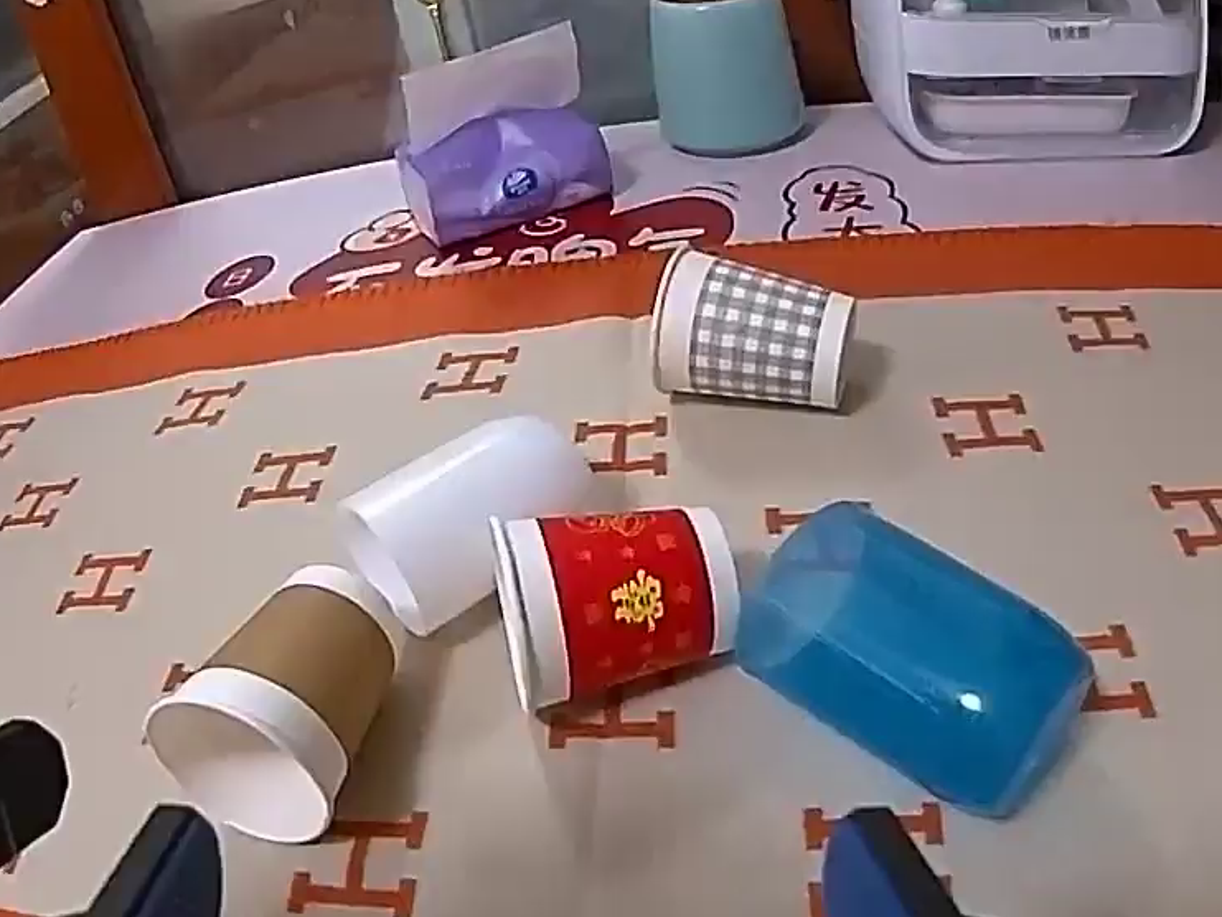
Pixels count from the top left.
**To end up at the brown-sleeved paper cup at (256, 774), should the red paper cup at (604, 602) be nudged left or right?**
Left.

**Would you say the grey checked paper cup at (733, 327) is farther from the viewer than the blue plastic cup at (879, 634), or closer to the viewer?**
Farther.

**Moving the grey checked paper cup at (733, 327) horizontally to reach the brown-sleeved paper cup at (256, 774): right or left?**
Left.

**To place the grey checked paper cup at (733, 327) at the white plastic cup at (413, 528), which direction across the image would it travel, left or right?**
Left.

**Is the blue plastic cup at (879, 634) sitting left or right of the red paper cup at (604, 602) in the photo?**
Right.

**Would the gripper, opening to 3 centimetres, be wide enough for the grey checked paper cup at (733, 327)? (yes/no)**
No.

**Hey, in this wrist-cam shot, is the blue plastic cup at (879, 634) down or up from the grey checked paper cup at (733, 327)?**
Down.

